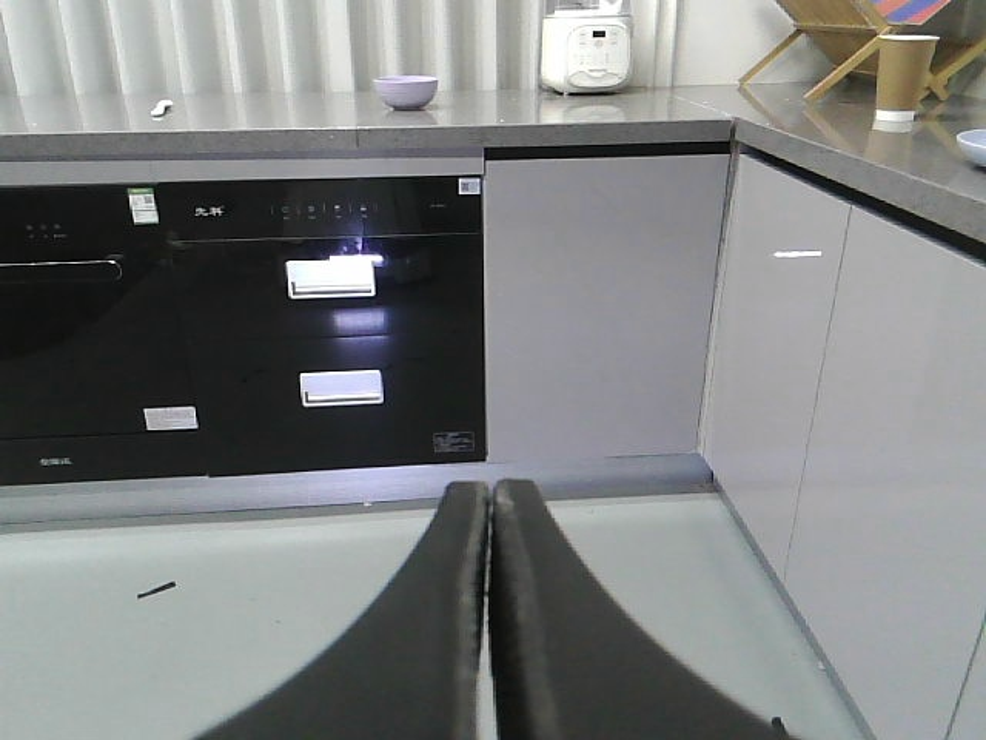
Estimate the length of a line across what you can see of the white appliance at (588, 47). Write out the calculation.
True span ~ 20.4 cm
Edge pixels: (543, 47), (630, 47)
Span in the image = 630 - 543 = 87 px
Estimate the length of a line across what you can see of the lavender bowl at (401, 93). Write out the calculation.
True span ~ 11.0 cm
Edge pixels: (378, 93), (433, 93)
Span in the image = 433 - 378 = 55 px
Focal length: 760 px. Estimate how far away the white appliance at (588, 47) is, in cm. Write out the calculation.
Distance from the camera = focal length * true span / span in the image = 760 * 20.4 / 87 = 178.2 cm
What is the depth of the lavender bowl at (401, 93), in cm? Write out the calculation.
Distance from the camera = focal length * true span / span in the image = 760 * 11.0 / 55 = 152.0 cm
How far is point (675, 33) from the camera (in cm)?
190.5
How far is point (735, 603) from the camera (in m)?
1.393
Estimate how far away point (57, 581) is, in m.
1.493
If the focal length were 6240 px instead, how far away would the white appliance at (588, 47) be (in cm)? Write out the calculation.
Distance from the camera = focal length * true span / span in the image = 6240 * 20.4 / 87 = 1463.2 cm
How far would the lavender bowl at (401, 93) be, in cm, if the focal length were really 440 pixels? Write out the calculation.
Distance from the camera = focal length * true span / span in the image = 440 * 11.0 / 55 = 88.0 cm
